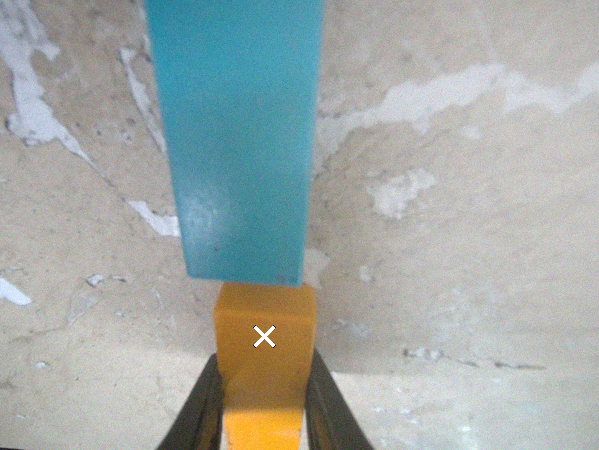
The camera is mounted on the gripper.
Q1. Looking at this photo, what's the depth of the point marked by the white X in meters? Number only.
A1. 0.073

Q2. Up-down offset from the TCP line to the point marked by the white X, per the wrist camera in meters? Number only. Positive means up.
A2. +0.027

